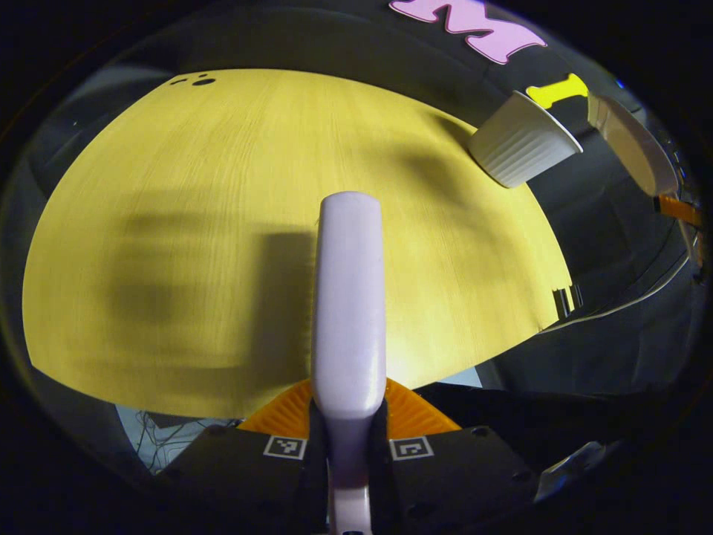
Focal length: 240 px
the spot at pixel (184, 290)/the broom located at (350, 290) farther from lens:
spot at pixel (184, 290)
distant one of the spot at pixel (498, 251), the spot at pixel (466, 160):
spot at pixel (466, 160)
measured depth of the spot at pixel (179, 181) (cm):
18
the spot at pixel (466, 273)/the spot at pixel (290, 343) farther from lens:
spot at pixel (466, 273)
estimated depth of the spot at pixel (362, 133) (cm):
32
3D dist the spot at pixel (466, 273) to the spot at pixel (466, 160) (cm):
31
